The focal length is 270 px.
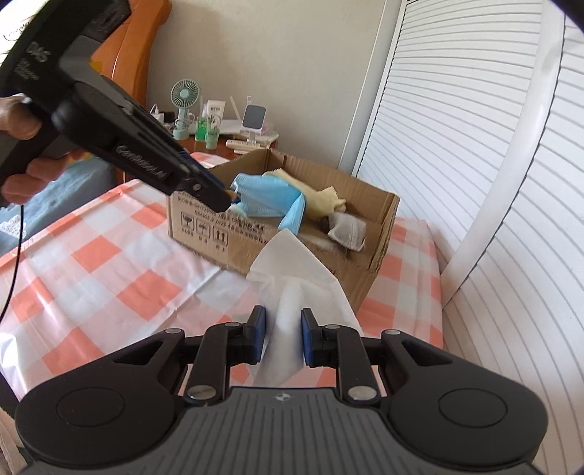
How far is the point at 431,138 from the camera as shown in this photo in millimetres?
531

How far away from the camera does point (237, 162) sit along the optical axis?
0.41 meters

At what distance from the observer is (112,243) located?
0.32 meters

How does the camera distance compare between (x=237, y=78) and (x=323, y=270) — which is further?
(x=237, y=78)

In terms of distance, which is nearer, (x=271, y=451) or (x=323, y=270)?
(x=271, y=451)

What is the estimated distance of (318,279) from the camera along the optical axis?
0.536 ft

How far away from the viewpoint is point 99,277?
0.27 meters

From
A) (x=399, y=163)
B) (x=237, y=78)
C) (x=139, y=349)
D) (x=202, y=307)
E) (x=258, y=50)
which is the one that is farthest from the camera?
(x=237, y=78)

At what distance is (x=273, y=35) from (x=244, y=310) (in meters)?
1.00

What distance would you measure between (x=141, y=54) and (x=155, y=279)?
0.85 m

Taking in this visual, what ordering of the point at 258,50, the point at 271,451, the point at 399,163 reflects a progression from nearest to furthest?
the point at 271,451 → the point at 399,163 → the point at 258,50

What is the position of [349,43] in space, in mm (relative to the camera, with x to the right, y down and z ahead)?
(259, -784, 786)

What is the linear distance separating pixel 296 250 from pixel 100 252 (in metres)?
0.28

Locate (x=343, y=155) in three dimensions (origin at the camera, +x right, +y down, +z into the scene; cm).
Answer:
(25.7, -39.8, 106.5)

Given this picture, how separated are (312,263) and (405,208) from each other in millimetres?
567

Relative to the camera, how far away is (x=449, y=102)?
0.45 meters

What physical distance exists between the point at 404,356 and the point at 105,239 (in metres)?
0.38

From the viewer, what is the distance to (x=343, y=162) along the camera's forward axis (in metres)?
1.08

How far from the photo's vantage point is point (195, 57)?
2.684 ft

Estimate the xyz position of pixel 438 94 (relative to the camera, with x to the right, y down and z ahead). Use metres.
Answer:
(0.376, -0.374, 0.490)

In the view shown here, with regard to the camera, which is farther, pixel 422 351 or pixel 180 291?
pixel 180 291

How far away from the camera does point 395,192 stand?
27.49 inches

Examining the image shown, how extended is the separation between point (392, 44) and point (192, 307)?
1.07 m
